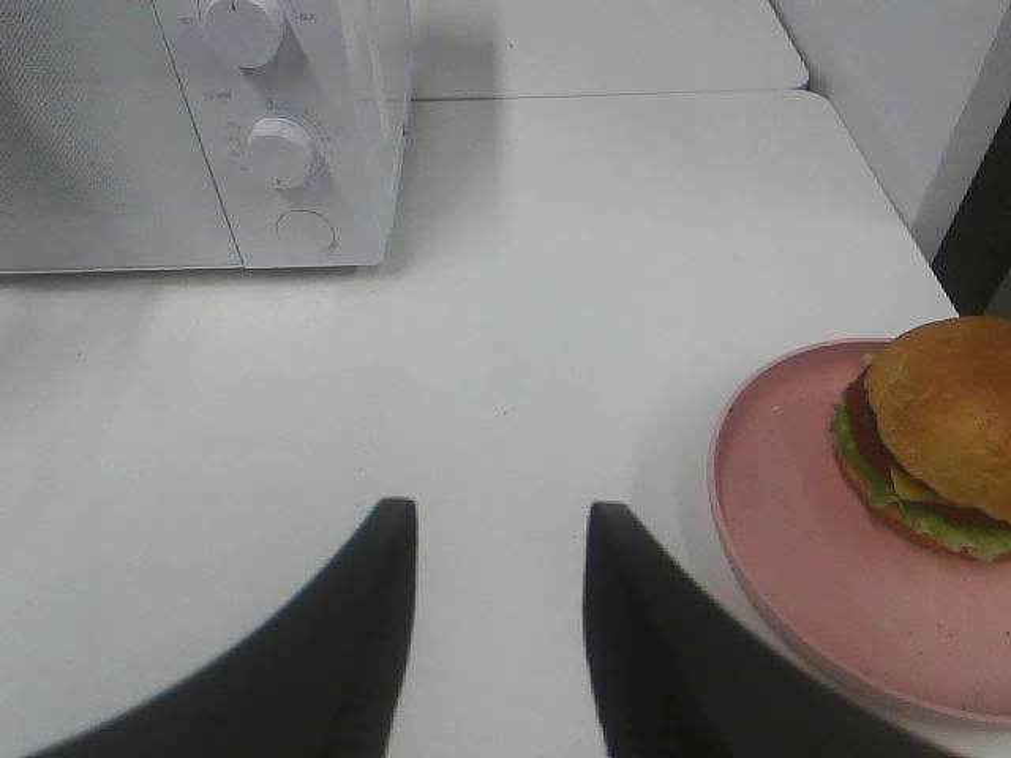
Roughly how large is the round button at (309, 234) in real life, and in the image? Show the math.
Actual span ≈ 3.1 cm
Endpoints: (278, 234), (335, 234)
Apparent span = 335 - 278 = 57 px
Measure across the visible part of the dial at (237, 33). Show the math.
Actual span ≈ 3.5 cm
Endpoints: (204, 33), (283, 33)
Apparent span = 283 - 204 = 79 px
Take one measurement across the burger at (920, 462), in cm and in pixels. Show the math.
Actual span ≈ 9.4 cm
Endpoints: (920, 327), (920, 542)
Apparent span = 542 - 327 = 215 px
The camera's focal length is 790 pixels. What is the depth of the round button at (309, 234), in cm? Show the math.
Distance from the camera = focal length · actual span / apparent span = 790 · 3.1 / 57 = 43.0 cm
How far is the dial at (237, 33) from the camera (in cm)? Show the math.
Distance from the camera = focal length · actual span / apparent span = 790 · 3.5 / 79 = 35.0 cm
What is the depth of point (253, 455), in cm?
39.3
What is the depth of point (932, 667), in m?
0.309
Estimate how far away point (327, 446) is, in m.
0.397
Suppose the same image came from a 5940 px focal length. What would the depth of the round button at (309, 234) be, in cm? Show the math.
Distance from the camera = focal length · actual span / apparent span = 5940 · 3.1 / 57 = 323.1 cm
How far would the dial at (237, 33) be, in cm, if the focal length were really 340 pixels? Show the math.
Distance from the camera = focal length · actual span / apparent span = 340 · 3.5 / 79 = 15.1 cm
